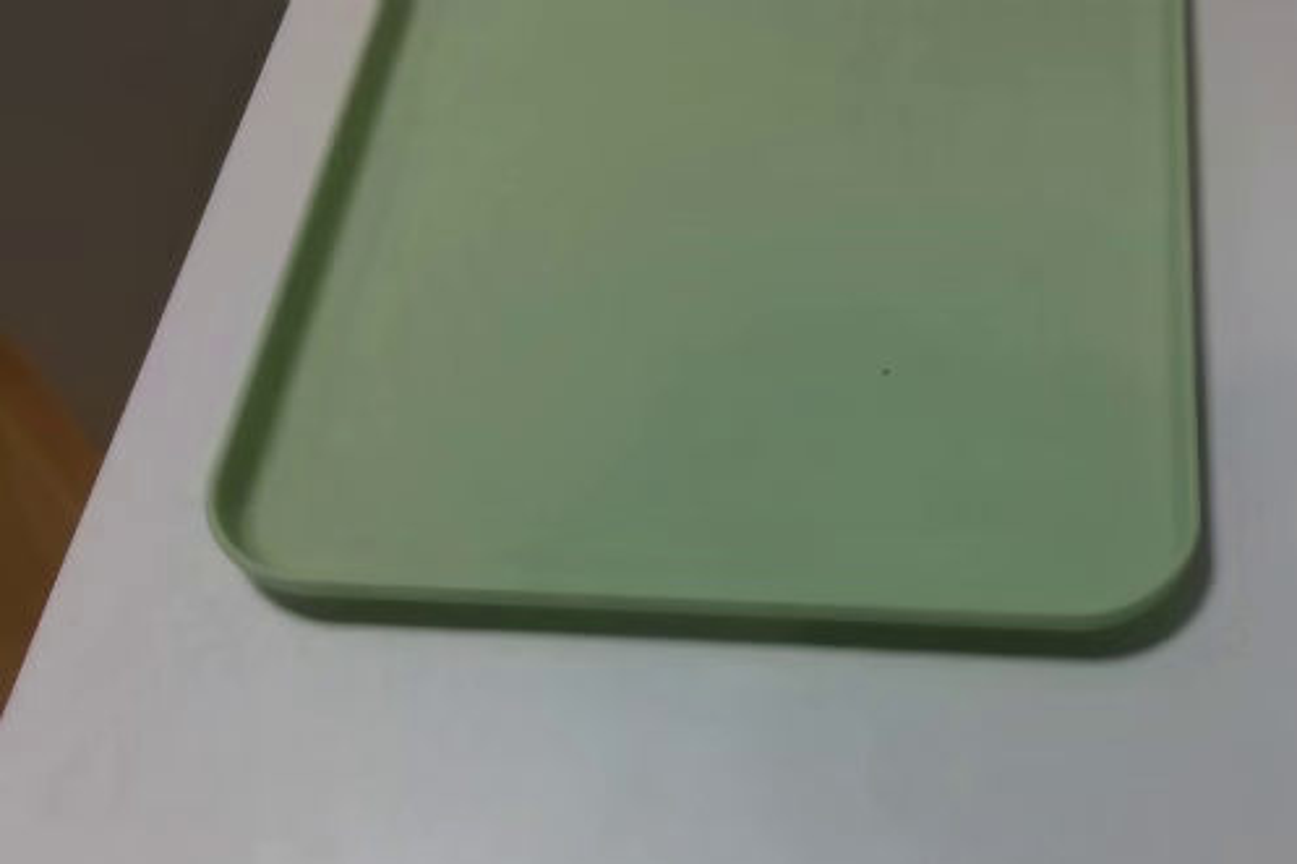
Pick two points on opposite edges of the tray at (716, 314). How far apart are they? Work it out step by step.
Actual span ≈ 26.5 cm
Edges: (270, 324), (1193, 324)
Span in the image = 1193 − 270 = 923 px
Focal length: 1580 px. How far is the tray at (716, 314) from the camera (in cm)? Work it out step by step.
Depth = focal length × actual span ÷ span in the image = 1580 × 26.5 ÷ 923 = 45.4 cm
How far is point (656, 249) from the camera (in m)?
0.478
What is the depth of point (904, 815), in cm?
38.1
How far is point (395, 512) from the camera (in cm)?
43.3
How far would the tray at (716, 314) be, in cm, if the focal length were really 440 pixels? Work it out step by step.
Depth = focal length × actual span ÷ span in the image = 440 × 26.5 ÷ 923 = 12.6 cm
